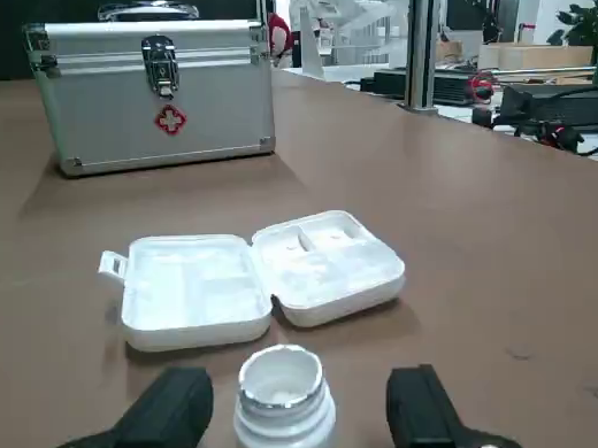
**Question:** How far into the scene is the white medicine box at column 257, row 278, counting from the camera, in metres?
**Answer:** 0.269 m

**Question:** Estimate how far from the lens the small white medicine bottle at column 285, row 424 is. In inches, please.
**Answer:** 5.0 in

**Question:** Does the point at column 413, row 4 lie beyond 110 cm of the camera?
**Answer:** No

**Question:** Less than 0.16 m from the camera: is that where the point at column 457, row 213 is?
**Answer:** No

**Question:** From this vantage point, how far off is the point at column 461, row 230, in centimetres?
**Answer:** 34.8 cm

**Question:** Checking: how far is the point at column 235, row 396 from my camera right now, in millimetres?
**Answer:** 201 mm

